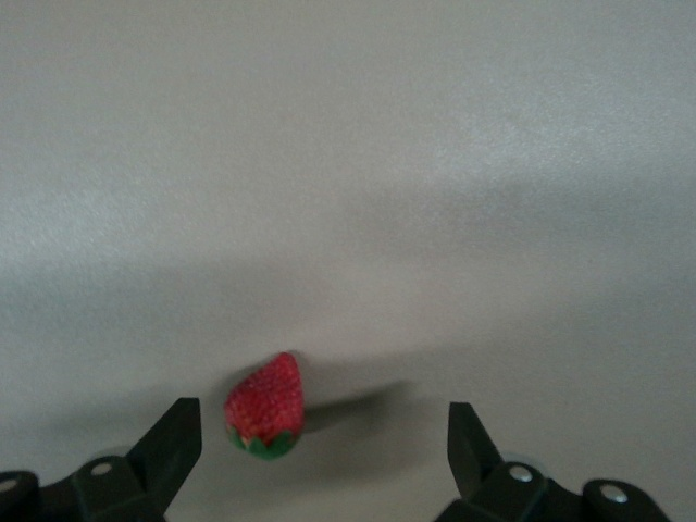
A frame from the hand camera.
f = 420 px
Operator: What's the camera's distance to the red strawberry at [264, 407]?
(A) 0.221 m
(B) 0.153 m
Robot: B
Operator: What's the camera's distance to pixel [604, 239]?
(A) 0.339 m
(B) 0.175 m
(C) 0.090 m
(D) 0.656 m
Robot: B
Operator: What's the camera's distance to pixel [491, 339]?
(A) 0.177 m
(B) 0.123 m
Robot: A
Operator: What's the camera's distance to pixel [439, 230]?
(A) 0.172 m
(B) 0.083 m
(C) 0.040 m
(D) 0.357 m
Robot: A
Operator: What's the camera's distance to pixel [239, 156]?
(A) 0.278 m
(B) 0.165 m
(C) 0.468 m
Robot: B
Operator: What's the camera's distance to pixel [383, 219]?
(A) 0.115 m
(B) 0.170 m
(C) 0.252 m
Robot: B
